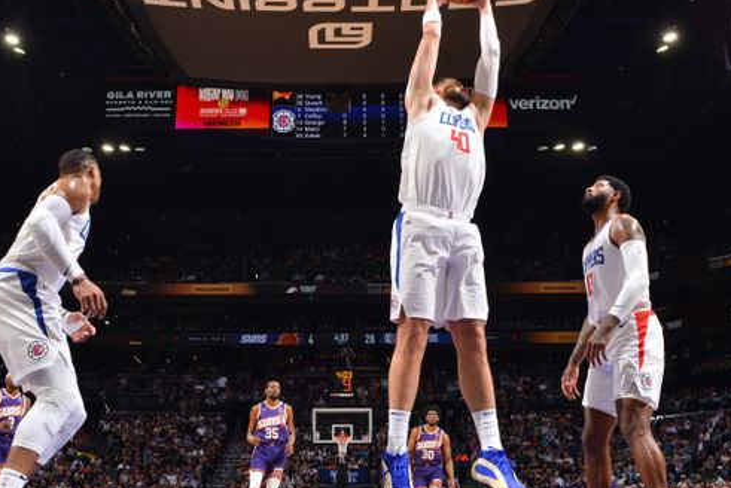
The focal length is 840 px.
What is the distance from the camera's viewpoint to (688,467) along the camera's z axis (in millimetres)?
26995

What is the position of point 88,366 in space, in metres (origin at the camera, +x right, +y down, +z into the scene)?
(-12.21, 5.40, 37.09)

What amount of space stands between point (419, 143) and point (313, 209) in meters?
33.3

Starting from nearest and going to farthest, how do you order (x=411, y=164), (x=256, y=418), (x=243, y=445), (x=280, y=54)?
(x=411, y=164), (x=256, y=418), (x=280, y=54), (x=243, y=445)

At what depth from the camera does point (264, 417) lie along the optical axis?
459 inches

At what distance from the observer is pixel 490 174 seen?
3410 cm

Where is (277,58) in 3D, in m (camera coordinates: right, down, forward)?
(-1.80, -3.79, 16.97)

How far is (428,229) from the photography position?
14.5ft

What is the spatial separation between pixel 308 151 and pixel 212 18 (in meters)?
12.2

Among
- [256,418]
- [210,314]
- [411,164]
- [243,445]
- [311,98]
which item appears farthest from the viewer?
[210,314]

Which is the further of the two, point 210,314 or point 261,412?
point 210,314

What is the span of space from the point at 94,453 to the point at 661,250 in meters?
23.8

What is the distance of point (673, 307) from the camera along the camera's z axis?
35683 mm

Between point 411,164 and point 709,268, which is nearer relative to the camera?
point 411,164

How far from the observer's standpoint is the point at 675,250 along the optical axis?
35278 mm

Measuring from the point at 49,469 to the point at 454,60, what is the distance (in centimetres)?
1911

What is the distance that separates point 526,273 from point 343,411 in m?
11.4

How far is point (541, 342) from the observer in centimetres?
3536

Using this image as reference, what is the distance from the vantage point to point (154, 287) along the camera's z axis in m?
34.9

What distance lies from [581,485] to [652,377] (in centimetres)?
2152

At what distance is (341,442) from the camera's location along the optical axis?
26293 mm

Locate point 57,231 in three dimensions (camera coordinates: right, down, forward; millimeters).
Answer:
(-1798, -75, 4864)

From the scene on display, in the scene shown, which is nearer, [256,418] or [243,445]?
[256,418]
